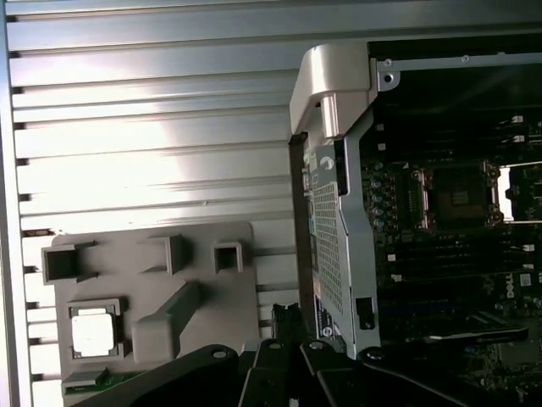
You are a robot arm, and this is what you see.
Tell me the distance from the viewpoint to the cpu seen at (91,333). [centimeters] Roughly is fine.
I'd say 35 centimeters.
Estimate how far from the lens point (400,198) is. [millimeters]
The camera is 356 millimeters from point (400,198).
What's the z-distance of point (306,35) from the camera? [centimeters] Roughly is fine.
It's roughly 37 centimeters from the lens.
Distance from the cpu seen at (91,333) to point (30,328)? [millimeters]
They're about 80 millimeters apart.
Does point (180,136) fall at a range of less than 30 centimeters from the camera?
No.
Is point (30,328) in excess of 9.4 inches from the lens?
Yes.
